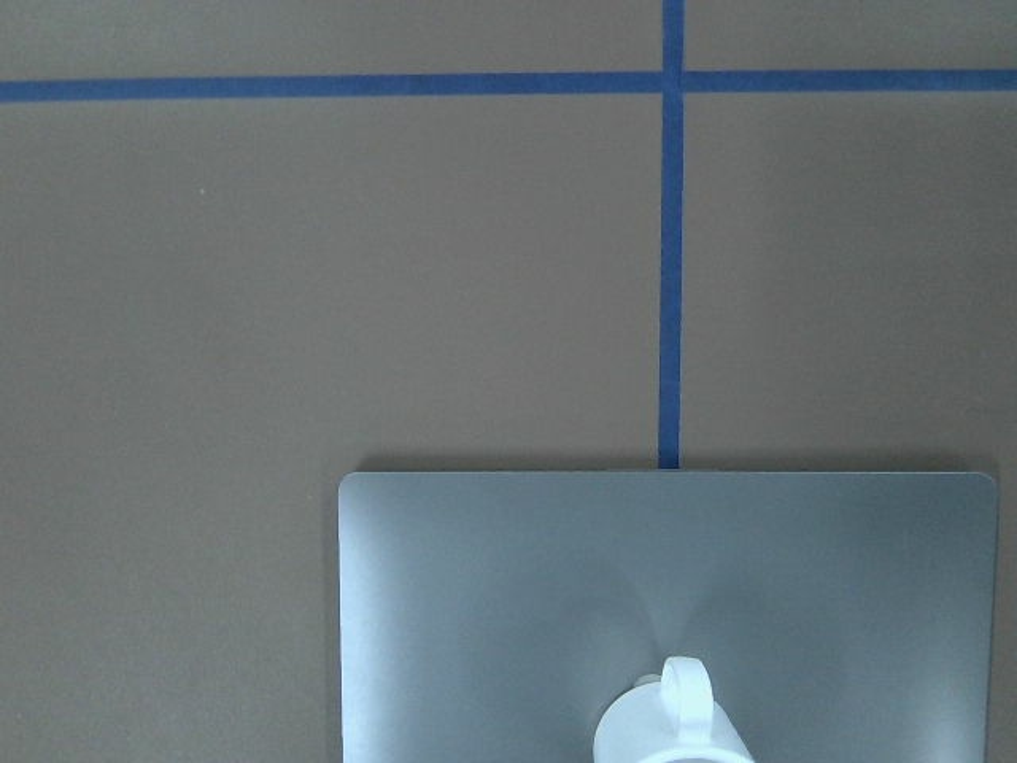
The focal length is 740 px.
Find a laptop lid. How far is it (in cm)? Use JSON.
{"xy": [636, 587], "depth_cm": 34.7}
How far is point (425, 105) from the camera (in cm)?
34.2
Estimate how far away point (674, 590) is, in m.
0.346
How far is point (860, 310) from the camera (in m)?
0.342
